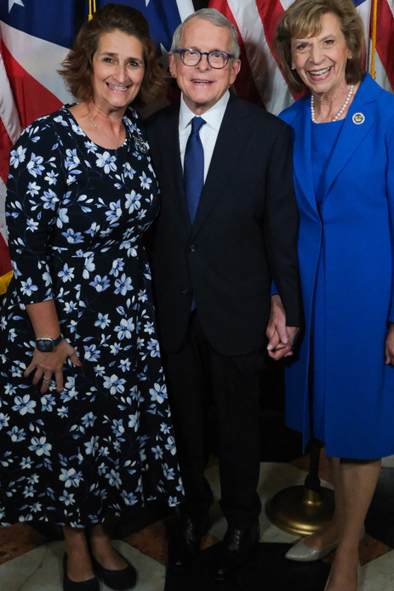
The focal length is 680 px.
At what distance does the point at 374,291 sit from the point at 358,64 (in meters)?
0.64

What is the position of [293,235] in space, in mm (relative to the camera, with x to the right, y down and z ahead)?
(276, -173, 1954)

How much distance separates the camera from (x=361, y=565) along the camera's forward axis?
2.26m

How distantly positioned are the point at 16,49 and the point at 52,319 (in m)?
1.18

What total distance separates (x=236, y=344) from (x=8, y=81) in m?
1.29

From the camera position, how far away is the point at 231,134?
6.34 feet

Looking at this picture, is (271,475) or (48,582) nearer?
(48,582)

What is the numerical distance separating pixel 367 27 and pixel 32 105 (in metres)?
1.25

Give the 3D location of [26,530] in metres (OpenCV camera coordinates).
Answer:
(-0.61, 0.84, 2.49)

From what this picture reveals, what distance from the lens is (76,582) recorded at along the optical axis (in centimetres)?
213

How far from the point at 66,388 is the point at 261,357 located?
59 cm

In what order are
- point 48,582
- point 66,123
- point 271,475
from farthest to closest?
point 271,475, point 48,582, point 66,123

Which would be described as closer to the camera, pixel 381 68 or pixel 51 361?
pixel 51 361

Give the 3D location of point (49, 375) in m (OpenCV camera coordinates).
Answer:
(-0.41, 0.22, 1.91)

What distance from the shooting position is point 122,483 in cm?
212

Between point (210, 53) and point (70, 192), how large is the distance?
22.0 inches

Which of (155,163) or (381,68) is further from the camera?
(381,68)

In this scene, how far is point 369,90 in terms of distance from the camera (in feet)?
6.11

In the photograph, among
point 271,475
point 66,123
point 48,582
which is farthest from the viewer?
point 271,475

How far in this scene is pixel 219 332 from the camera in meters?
2.02

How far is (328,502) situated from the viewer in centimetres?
256

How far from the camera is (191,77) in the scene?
1902mm

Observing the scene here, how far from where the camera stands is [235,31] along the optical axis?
1952 mm
